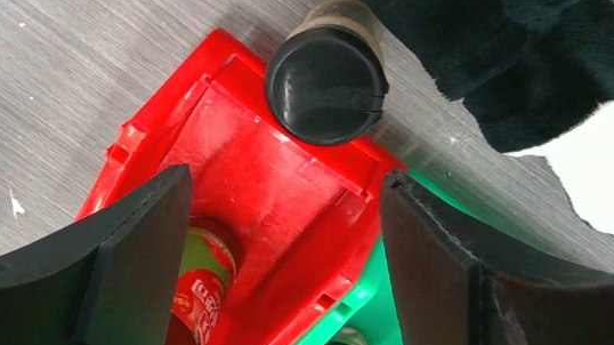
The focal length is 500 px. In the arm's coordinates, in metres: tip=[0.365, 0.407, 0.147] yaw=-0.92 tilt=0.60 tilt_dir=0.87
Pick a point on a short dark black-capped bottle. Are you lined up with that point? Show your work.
Short dark black-capped bottle: at (325, 71)
Spot straight below the gripper: (292, 144)
Error right in the picture ≈ 0.011 m
Error up in the picture ≈ 0.027 m
Picture right, in the arm's axes = (cos(yaw), sin(yaw)) = (cos(-0.92), sin(-0.92)) = (0.606, -0.796)
Picture up, in the arm's axes = (-sin(yaw), cos(yaw)) = (0.796, 0.606)
Move = error right * picture right + error up * picture up = 0.011 * (0.606, -0.796) + 0.027 * (0.796, 0.606) = (0.028, 0.008) m
Target = tip + move = (0.365, 0.407) + (0.028, 0.008) = (0.393, 0.415) m
Length of the move = sqrt(0.028^2 + 0.008^2) = 0.029 m
Lined up (within 0.02 m)? 0.029 >= 0.02, so no
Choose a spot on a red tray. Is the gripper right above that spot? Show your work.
Red tray: at (288, 191)
Spot straight below the gripper: (292, 144)
Error right in the picture ≈ -0.017 m
Error up in the picture ≈ -0.069 m
Picture right, in the arm's axes = (cos(yaw), sin(yaw)) = (cos(-0.92), sin(-0.92)) = (0.606, -0.796)
Picture up, in the arm's axes = (-sin(yaw), cos(yaw)) = (0.796, 0.606)
Move = error right * picture right + error up * picture up = -0.017 * (0.606, -0.796) + (-0.069) * (0.796, 0.606) = (-0.065, -0.028) m
Target = tip + move = (0.365, 0.407) + (-0.065, -0.028) = (0.300, 0.379) m
Length of the move = sqrt((-0.065)^2 + (-0.028)^2) = 0.071 m
Lined up (within 0.02 m)? 0.071 >= 0.02, so no
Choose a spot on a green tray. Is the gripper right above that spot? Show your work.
Green tray: at (379, 314)
Spot straight below the gripper: (292, 144)
Error right in the picture ≈ 0.041 m
Error up in the picture ≈ -0.153 m
Picture right, in the arm's axes = (cos(yaw), sin(yaw)) = (cos(-0.92), sin(-0.92)) = (0.606, -0.796)
Picture up, in the arm's axes = (-sin(yaw), cos(yaw)) = (0.796, 0.606)
Move = error right * picture right + error up * picture up = 0.041 * (0.606, -0.796) + (-0.153) * (0.796, 0.606) = (-0.097, -0.125) m
Target = tip + move = (0.365, 0.407) + (-0.097, -0.125) = (0.268, 0.282) m
Length of the move = sqrt((-0.097)^2 + (-0.125)^2) = 0.158 m
Lined up (within 0.02 m)? 0.158 >= 0.02, so no
